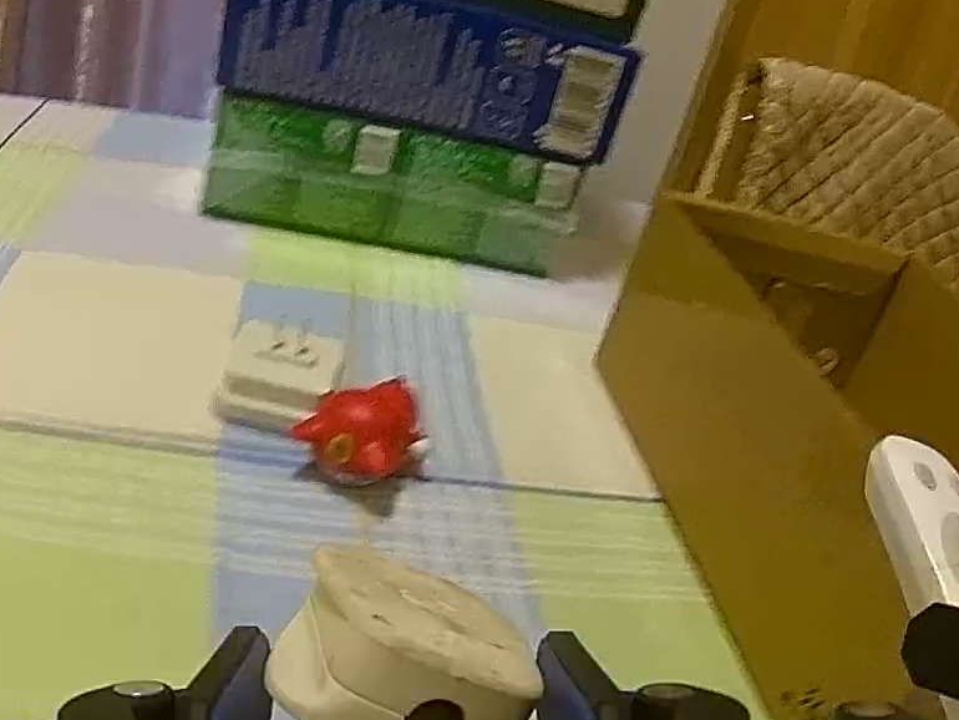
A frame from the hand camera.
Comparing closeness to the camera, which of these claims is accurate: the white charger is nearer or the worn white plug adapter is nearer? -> The worn white plug adapter is nearer
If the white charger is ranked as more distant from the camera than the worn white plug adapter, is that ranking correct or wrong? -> Correct
